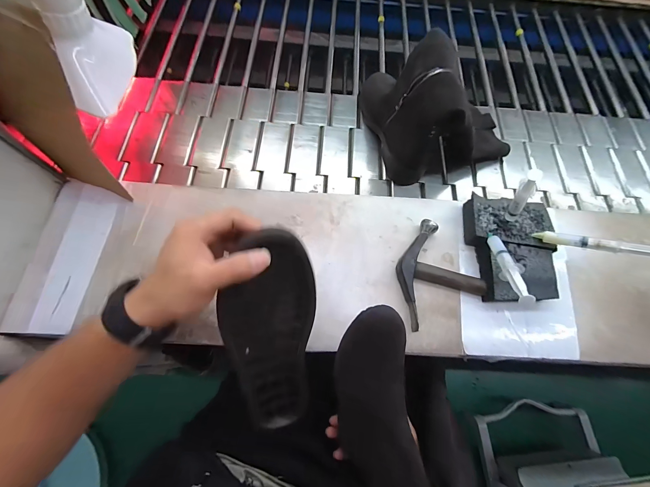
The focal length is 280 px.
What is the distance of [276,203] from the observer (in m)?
0.466

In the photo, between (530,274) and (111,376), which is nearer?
(111,376)

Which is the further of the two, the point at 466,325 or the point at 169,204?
the point at 169,204

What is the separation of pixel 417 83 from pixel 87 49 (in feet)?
1.573

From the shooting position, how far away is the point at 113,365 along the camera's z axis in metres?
0.294

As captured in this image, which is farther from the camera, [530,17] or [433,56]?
[530,17]

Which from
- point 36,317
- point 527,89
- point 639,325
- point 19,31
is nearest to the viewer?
point 19,31

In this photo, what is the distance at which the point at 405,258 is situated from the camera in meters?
0.424

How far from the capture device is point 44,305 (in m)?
0.390

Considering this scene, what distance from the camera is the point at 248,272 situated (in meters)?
0.252

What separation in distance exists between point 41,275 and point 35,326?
71mm

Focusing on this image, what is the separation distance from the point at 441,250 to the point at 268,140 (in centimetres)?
39.8

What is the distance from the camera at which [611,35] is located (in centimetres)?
81.4

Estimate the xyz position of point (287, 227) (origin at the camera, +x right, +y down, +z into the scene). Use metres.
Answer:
(-0.061, -0.026, 0.451)

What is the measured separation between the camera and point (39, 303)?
1.278ft

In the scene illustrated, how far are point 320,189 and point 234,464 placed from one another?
1.507ft

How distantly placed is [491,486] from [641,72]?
1.265 meters

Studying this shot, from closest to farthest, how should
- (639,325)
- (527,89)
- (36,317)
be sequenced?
1. (36,317)
2. (639,325)
3. (527,89)

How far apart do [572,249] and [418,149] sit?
29.3 centimetres

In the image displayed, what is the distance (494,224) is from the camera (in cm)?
44.3

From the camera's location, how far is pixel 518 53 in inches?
30.57

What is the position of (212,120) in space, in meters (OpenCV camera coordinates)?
(-0.236, -0.259, 0.594)

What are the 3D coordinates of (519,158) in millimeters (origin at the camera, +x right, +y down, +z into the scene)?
(423, -185, 613)
